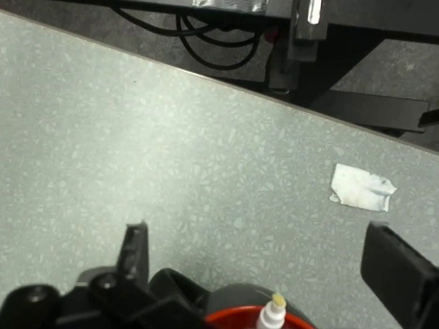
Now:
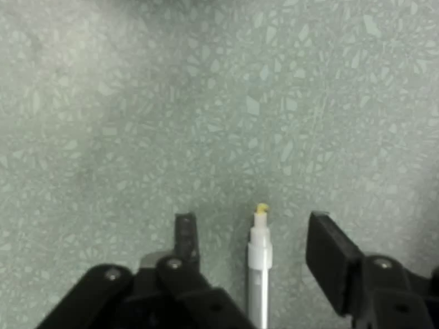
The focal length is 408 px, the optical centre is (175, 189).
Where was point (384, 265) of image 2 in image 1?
on the gripper
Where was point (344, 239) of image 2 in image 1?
on the gripper
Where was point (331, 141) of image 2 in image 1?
out of view
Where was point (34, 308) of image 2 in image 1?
out of view
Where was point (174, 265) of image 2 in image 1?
on the gripper
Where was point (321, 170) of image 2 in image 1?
out of view
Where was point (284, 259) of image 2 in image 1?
out of view
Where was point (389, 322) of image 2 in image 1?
on the gripper
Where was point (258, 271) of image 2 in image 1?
out of view
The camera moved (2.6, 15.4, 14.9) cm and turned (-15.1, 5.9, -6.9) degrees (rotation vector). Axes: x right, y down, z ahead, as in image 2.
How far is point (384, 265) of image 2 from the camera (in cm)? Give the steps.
Match in image 1: it moves with the camera, so can't triangulate
Depth ≈ 12.3 cm
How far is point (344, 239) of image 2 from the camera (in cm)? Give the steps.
Match in image 1: it moves with the camera, so can't triangulate
Depth ≈ 14.2 cm
